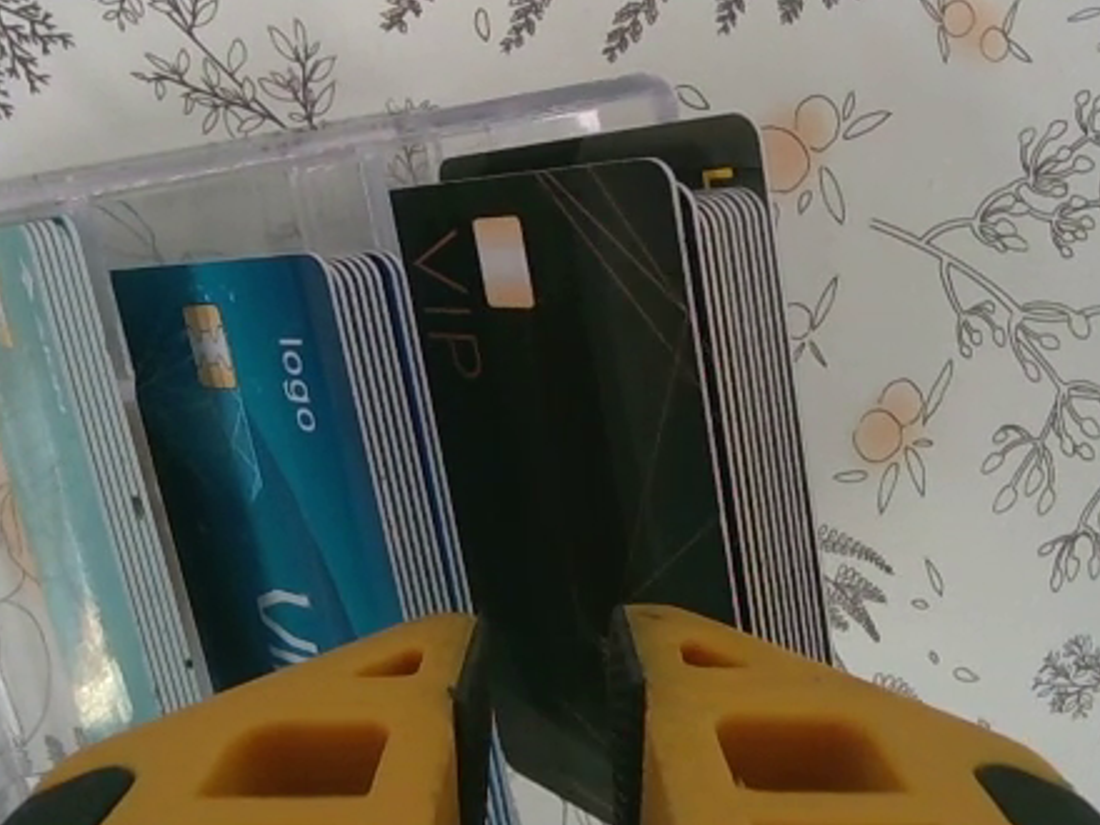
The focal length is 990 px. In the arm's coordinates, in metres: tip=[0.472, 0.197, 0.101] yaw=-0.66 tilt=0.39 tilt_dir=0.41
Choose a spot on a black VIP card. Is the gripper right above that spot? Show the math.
Black VIP card: pixel (551, 291)
Going straight down, the gripper lands at: (500, 541)
Gap right in the picture: about 0.004 m
Gap up in the picture: about 0.034 m
Picture right, in the arm's axes = (cos(yaw), sin(yaw)) = (cos(-0.66), sin(-0.66)) = (0.790, -0.613)
Picture up, in the arm's axes = (-sin(yaw), cos(yaw)) = (0.613, 0.790)
Move = gap right * picture right + gap up * picture up = 0.004 * (0.790, -0.613) + 0.034 * (0.613, 0.790) = (0.024, 0.024) m
Target = tip + move = (0.472, 0.197) + (0.024, 0.024) = (0.496, 0.221) m
Length of the move = sqrt(0.024^2 + 0.024^2) = 0.034 m
Lined up (within 0.02 m)? 0.034 >= 0.02, so no
